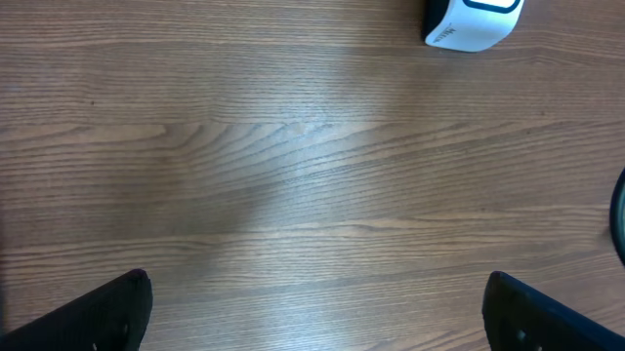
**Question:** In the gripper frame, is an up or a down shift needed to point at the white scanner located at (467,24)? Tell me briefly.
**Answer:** You'd move up.

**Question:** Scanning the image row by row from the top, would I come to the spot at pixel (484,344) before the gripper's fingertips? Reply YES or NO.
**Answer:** NO.

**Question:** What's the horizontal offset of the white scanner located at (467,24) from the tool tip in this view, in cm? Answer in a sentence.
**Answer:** The side offset from the fingertips to the white scanner located at (467,24) works out to 16.9cm to the right.

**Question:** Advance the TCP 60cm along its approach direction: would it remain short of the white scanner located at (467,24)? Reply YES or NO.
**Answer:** NO

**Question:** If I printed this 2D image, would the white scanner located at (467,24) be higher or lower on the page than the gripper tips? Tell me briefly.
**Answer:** In the 2D image, the white scanner located at (467,24) appears higher than the gripper tips.

